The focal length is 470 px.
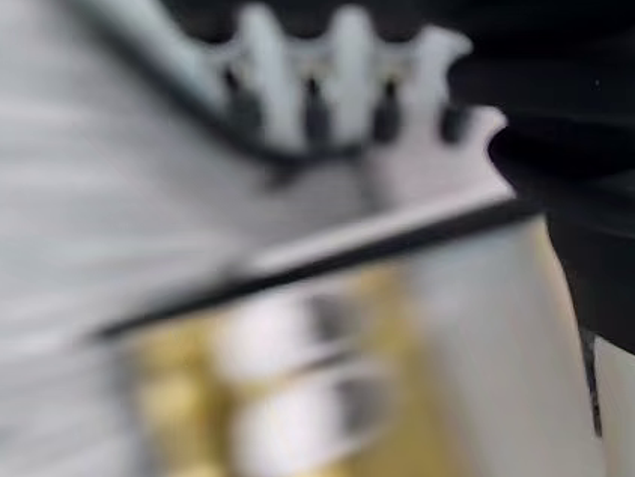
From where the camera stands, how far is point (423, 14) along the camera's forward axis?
0.266ft

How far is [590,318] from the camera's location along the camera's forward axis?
99 millimetres

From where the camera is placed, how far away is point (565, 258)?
96 mm

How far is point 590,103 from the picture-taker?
0.065 m

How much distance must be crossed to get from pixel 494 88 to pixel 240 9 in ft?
0.185

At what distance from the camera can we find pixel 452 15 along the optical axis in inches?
3.00

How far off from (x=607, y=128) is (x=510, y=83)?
0.055 ft

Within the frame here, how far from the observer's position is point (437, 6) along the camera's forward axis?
3.04 inches

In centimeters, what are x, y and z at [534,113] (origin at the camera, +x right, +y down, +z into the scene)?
(3.6, -2.1, 7.4)

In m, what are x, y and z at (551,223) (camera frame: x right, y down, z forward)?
(0.049, -0.003, 0.093)

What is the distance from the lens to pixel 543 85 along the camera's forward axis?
0.069 meters

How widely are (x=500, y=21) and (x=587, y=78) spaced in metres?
0.016

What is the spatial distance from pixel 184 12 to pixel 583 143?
0.275 ft

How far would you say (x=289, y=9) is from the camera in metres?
0.096

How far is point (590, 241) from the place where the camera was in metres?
0.087

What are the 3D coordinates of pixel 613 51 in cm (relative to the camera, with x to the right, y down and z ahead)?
(4.0, -2.5, 5.9)
